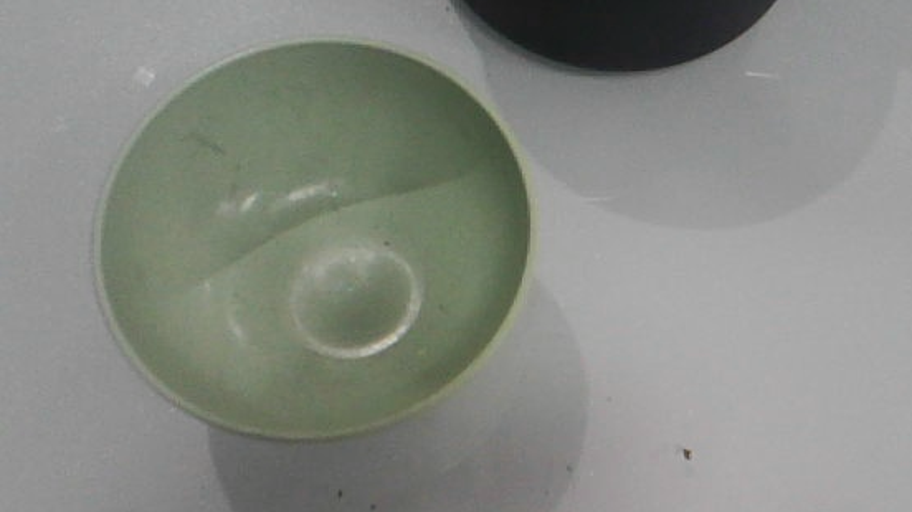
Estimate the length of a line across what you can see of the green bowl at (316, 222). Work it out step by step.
Actual size: about 13.5 cm
Opposite edges: (98, 255), (529, 224)
Size in pixels = sqrt((529 - 98)^2 + (255 - 224)^2) = 432 px
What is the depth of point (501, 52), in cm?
34.4
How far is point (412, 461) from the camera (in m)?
0.292
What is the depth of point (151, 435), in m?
0.292
